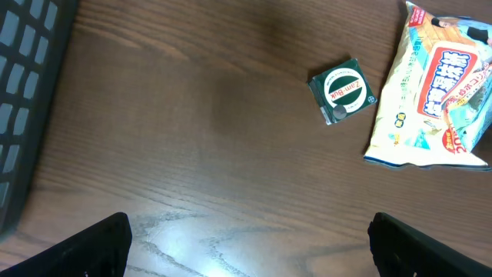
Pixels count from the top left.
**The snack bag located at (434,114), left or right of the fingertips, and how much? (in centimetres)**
22.4 right

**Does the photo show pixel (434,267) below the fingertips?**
yes

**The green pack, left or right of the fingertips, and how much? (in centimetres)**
11.2 right

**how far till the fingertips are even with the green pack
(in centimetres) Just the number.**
23.1

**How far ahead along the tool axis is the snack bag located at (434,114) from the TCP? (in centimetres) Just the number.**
20.9

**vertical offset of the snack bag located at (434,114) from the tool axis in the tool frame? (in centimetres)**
3.1 down

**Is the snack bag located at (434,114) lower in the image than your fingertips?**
no

